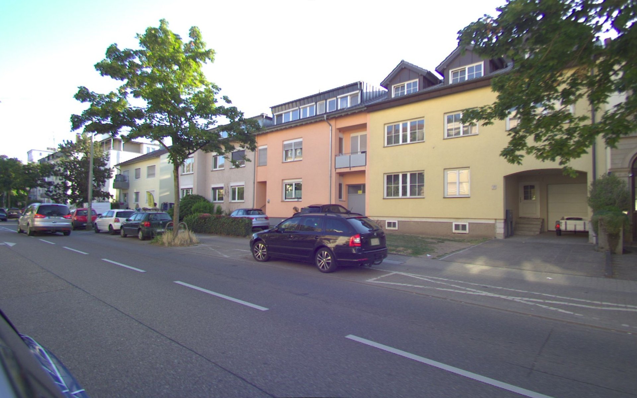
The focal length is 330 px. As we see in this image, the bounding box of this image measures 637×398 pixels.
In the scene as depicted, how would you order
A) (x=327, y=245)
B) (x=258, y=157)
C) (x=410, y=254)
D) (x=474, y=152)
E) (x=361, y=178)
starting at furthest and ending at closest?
(x=258, y=157) > (x=361, y=178) > (x=474, y=152) > (x=410, y=254) > (x=327, y=245)

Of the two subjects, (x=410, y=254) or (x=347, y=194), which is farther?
(x=347, y=194)

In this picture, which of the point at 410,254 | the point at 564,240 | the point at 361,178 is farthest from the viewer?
the point at 361,178

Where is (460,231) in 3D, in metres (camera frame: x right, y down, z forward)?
(7.63, 1.68, 17.16)

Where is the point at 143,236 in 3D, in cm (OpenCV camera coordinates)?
(-828, 183, 1610)

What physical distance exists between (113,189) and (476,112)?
56993mm

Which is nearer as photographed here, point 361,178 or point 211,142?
point 211,142

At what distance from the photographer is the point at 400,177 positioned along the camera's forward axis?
19.5 metres

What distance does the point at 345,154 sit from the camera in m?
23.4

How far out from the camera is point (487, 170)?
1630cm

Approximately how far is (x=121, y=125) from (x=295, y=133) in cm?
1305

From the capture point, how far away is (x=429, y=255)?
11.2 metres

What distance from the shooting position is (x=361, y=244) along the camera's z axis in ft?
25.7

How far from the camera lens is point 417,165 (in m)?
18.7

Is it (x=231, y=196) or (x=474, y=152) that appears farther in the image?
(x=231, y=196)

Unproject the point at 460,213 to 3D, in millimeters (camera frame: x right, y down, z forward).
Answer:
(7578, 766, 17071)

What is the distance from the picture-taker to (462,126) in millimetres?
17399

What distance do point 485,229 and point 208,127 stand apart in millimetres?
13756

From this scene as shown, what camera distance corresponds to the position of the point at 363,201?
893 inches

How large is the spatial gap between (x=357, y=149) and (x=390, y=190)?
3.55 m

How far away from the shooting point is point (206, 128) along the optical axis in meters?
13.0

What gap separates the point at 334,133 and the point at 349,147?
1.45 metres

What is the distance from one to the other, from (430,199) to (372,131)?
18.4 feet
